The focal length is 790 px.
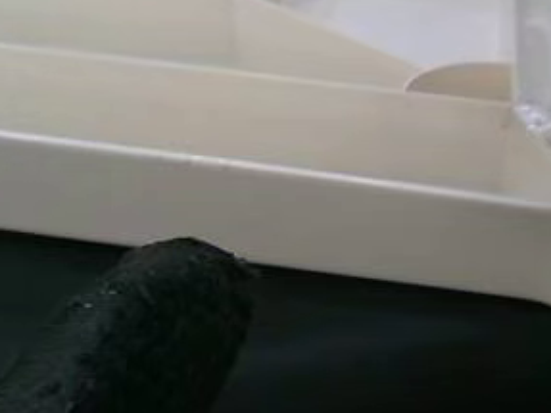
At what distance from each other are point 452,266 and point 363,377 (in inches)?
1.42

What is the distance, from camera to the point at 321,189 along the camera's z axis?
0.610 feet

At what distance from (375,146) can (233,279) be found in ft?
0.393

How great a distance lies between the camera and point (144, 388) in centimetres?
7.5

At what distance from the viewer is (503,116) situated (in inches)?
7.73

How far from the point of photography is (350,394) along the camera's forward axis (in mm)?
180

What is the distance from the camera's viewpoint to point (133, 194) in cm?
20.1

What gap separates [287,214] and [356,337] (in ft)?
0.113

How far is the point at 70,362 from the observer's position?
71 mm

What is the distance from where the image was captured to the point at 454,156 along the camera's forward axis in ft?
0.677

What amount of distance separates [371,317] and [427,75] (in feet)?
0.240

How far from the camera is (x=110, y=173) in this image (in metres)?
0.199

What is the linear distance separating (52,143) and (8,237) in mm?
31

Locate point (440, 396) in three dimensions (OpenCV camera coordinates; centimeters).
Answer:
(3.9, 4.5, 18.2)

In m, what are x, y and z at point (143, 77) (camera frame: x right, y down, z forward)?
(-0.035, -0.035, 0.220)

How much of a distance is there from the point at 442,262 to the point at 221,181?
0.190ft

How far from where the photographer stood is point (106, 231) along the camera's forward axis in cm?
21.1

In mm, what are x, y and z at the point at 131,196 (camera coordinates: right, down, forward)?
(-35, -2, 201)
